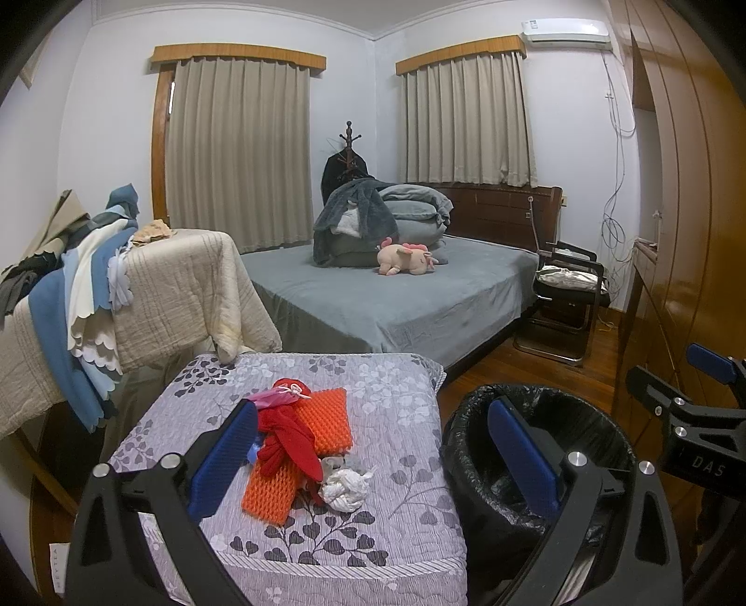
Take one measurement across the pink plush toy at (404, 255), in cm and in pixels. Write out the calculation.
True size: about 28.1 cm
Edge pixels: (377, 256), (431, 255)
Size in the image = sqrt((431 - 377)^2 + (256 - 255)^2) = 54 px
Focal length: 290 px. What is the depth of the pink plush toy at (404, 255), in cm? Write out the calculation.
Depth = focal length * true size / size in the image = 290 * 28.1 / 54 = 150.9 cm
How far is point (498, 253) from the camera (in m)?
1.92
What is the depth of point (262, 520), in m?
0.28
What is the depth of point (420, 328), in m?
1.03
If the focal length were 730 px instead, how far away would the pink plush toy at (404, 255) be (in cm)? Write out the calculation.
Depth = focal length * true size / size in the image = 730 * 28.1 / 54 = 379.9 cm
